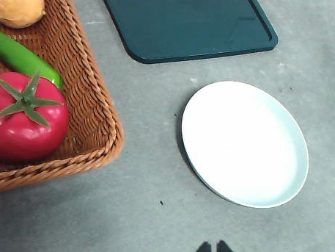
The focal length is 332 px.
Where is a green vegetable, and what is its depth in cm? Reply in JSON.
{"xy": [18, 54], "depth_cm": 33.2}
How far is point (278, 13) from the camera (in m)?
0.62
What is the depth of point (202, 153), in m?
0.42
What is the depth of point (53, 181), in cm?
33.7
